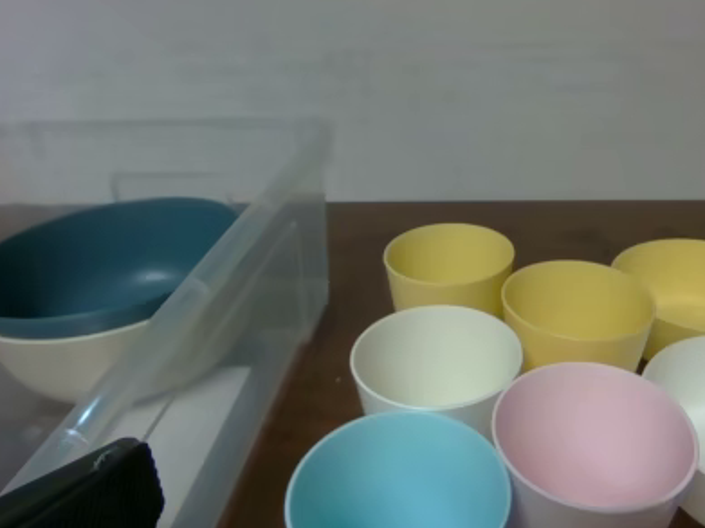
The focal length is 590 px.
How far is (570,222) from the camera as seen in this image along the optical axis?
0.545m

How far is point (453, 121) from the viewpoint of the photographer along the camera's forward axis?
1.889 ft

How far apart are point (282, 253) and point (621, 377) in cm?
19.6

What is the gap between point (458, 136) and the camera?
0.582 m

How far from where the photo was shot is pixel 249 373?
0.320m

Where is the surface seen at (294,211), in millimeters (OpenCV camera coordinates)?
(-32, -30, 348)

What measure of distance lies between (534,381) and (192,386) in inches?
5.61

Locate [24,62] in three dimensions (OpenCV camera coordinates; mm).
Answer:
(-324, -201, 633)

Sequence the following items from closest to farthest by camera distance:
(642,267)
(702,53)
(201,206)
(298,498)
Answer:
(298,498), (642,267), (201,206), (702,53)

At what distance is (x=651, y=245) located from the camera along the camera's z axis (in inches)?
15.64

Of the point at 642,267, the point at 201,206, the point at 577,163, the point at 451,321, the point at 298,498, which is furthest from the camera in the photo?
the point at 577,163

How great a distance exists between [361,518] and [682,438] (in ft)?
0.431

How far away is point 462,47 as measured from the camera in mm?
540

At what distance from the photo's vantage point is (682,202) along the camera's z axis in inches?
22.02

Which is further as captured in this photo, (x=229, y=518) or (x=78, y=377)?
(x=78, y=377)

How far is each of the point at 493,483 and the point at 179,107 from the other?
53.2cm

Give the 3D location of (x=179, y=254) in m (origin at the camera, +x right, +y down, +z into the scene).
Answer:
(-0.126, -0.006, 0.455)

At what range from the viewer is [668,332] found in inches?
12.44

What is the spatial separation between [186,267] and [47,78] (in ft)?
1.056

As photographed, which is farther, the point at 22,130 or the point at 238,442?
the point at 22,130

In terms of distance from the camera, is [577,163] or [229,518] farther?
[577,163]

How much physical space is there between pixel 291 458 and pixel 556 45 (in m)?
0.426

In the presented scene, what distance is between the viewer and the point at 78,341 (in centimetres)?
32.2
